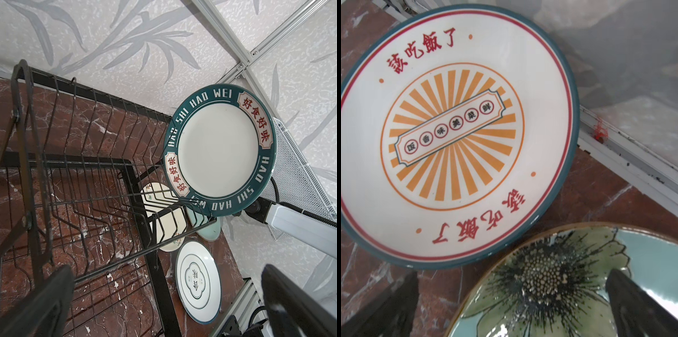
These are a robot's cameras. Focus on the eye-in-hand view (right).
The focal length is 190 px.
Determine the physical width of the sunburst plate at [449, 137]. 20.0 cm
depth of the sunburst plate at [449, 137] 16.1 cm
